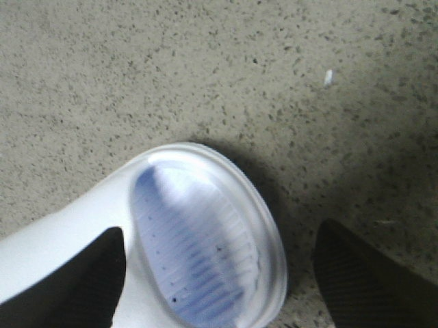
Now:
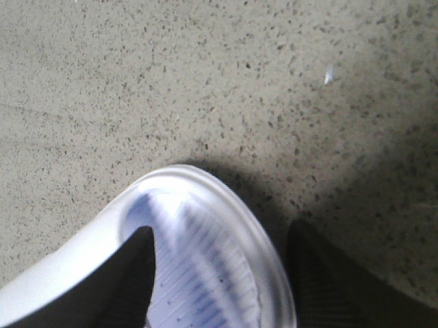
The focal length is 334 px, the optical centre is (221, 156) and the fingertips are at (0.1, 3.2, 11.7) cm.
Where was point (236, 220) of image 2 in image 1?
[242, 196]
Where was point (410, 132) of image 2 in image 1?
[392, 138]
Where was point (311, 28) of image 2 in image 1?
[316, 35]
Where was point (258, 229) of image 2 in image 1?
[262, 205]
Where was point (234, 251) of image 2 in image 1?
[236, 223]
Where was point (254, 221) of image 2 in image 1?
[259, 198]
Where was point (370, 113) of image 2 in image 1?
[360, 117]
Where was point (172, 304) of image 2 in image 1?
[167, 269]
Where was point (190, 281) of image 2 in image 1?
[188, 249]
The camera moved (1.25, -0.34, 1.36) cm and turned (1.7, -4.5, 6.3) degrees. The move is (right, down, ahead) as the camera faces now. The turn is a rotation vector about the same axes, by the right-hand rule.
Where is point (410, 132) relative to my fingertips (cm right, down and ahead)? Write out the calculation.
In image 1: (392, 138)
Lens distortion: small
Corrected for the turn = (392, 138) rotated by (-1.7, 4.5, -6.3) degrees = (423, 126)
Shift in x = 423 - 410 = 13 px
Pixels from centre = 423 - 221 = 202 px
Depth = (focal length * move right - pixels from centre * move ahead) / shift = (334 * 1.25 - 202 * 1.36) / 13 = (417.5 - 274.72) / 13 = 142.78 / 13 = 11.0 cm
Right of the camera = (x - centre x) * depth / focal length = (410 - 221) * 11.0 / 334 = 6.2 cm
Down from the camera = (y - centre y) * depth / focal length = (132 - 156) * 11.0 / 334 = -0.8 cm
From the fingertips = (right, down, depth) - fingertips = (6.2, -0.8, 11.0) - (0.1, 3.2, 11.7) = (6.1, -4.0, -0.7) cm
Would the fingertips close on that exact spot? no
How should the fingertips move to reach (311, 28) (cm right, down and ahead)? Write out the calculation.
In image 1: (316, 35)
Lens distortion: small
Corrected for the turn = (316, 35) rotated by (-1.7, 4.5, -6.3) degrees = (330, 32)
Shift in x = 330 - 311 = 19 px
Pixels from centre = 330 - 221 = 109 px
Depth = (focal length * move right - pixels from centre * move ahead) / shift = (334 * 1.25 - 109 * 1.36) / 19 = (417.5 - 148.24) / 19 = 269.26 / 19 = 14.2 cm
Right of the camera = (x - centre x) * depth / focal length = (311 - 221) * 14.2 / 334 = 3.8 cm
Down from the camera = (y - centre y) * depth / focal length = (28 - 156) * 14.2 / 334 = -5.4 cm
From the fingertips = (right, down, depth) - fingertips = (3.8, -5.4, 14.2) - (0.1, 3.2, 11.7) = (3.7, -8.6, 2.5) cm
Would the fingertips close on that exact spot? no
